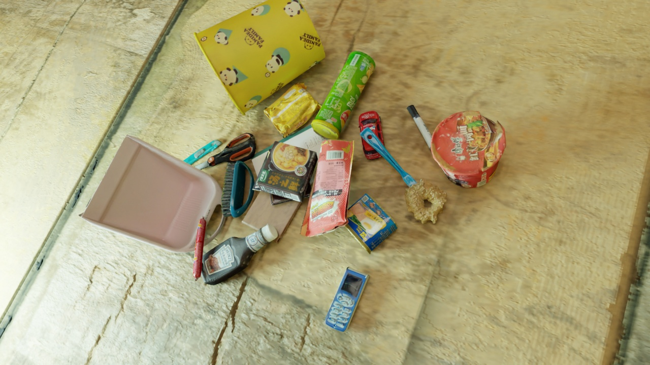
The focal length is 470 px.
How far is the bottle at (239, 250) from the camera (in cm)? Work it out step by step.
Opposite edges: (202, 275), (277, 230)
Actual size parallel to the image plane: about 19.6 cm
Size in the image = sqrt((277 - 202)^2 + (275 - 230)^2) = 87 px
Distance from the camera = focal length * actual size / size in the image = 470 * 19.6 / 87 = 105.9 cm
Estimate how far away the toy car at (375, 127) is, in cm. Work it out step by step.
Opposite edges: (367, 111), (375, 159)
Actual size parallel to the image plane: about 11.0 cm
Size in the image = sqrt((375 - 367)^2 + (159 - 111)^2) = 49 px
Distance from the camera = focal length * actual size / size in the image = 470 * 11.0 / 49 = 105.5 cm
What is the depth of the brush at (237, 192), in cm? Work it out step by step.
Opposite edges: (242, 161), (234, 217)
Actual size parallel to the image plane: about 13.6 cm
Size in the image = sqrt((242 - 234)^2 + (217 - 161)^2) = 57 px
Distance from the camera = focal length * actual size / size in the image = 470 * 13.6 / 57 = 112.1 cm
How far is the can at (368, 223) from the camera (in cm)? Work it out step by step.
Opposite edges: (353, 204), (384, 239)
Actual size parallel to the image plane: about 9.9 cm
Size in the image = sqrt((384 - 353)^2 + (239 - 204)^2) = 47 px
Distance from the camera = focal length * actual size / size in the image = 470 * 9.9 / 47 = 99.0 cm
